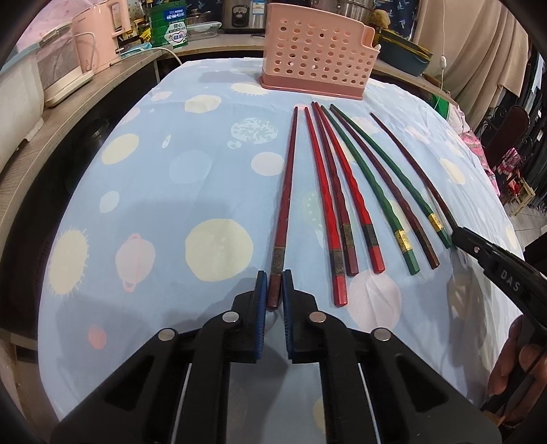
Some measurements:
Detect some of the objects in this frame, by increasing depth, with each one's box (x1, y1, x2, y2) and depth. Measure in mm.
- dark red chopstick: [267, 107, 298, 310], 137 mm
- dark red chopstick: [312, 102, 385, 274], 139 mm
- dark red chopstick: [312, 102, 359, 276], 140 mm
- bright red chopstick: [305, 107, 348, 307], 148 mm
- green chopstick: [331, 105, 452, 248], 167 mm
- dark red chopstick: [371, 113, 458, 230], 168 mm

